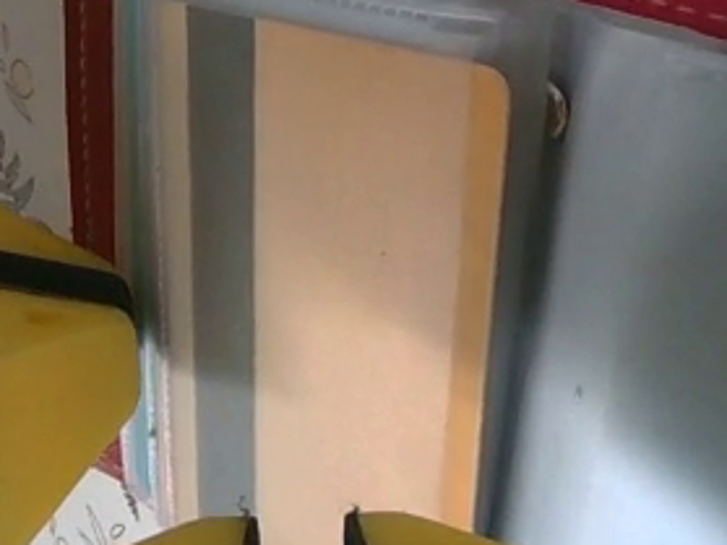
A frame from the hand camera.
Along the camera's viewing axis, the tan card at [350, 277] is 12.4 cm out.
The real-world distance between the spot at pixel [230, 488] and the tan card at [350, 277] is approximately 5.0 cm.
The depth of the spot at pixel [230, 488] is 15.7 cm.
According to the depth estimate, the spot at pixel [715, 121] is 9.2 cm from the camera.
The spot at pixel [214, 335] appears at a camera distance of 14.6 cm.
